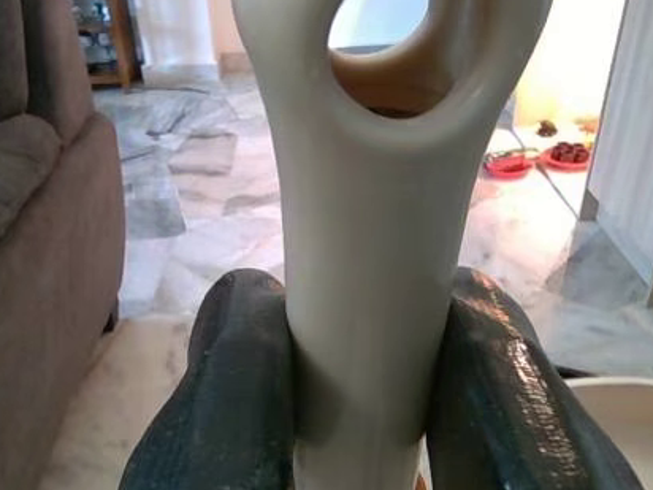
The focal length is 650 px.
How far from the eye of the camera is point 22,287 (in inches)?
32.65

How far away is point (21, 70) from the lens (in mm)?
940

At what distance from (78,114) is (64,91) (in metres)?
0.057

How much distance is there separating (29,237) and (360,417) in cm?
87.0

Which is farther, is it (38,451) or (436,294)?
(38,451)

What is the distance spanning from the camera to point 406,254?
6.9 cm

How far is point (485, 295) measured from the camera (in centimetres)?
9.0

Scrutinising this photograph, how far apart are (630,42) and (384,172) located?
155.4 centimetres

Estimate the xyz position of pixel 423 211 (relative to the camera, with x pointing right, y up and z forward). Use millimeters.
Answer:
(10, 3, 67)

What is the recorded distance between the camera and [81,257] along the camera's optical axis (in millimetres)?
1003

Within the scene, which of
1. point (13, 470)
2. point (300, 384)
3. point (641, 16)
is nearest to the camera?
point (300, 384)

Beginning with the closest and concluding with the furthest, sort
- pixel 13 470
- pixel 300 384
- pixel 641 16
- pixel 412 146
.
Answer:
pixel 412 146 < pixel 300 384 < pixel 13 470 < pixel 641 16

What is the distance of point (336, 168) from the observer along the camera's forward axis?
6.4cm

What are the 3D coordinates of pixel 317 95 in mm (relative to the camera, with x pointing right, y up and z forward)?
(-1, 14, 61)

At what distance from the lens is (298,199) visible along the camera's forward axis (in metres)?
0.069

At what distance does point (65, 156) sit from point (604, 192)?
1.180 metres

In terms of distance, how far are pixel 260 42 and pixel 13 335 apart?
0.851 meters

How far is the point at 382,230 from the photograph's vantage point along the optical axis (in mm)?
67

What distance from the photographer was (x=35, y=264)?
2.817 ft

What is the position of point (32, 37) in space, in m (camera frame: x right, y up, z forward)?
(-0.441, 0.311, 0.971)

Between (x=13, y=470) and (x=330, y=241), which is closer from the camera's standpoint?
(x=330, y=241)

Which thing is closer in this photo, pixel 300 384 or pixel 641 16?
pixel 300 384

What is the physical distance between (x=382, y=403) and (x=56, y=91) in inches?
41.37
